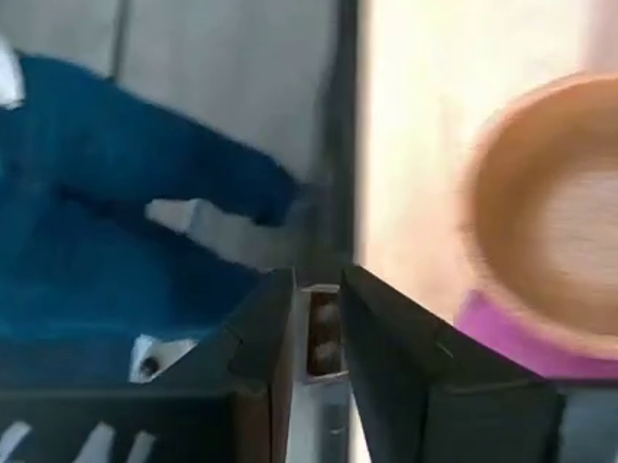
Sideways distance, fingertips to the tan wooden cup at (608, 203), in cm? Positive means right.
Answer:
12.7
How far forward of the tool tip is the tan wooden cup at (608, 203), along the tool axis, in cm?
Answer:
8.4
